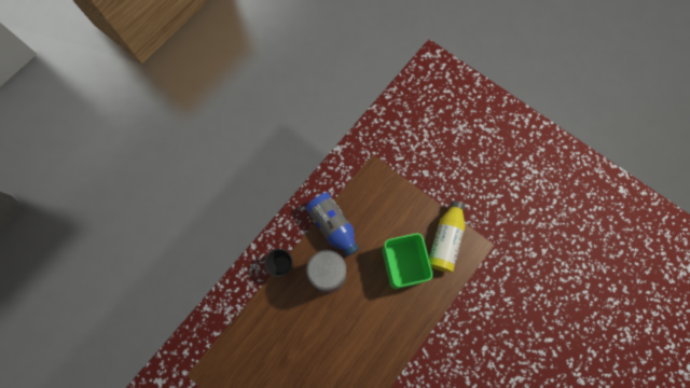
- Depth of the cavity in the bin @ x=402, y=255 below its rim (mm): 71 mm
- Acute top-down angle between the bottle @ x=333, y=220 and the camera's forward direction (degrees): 34°
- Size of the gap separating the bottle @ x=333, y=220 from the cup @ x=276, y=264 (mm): 80 mm
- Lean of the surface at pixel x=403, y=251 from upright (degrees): 90°
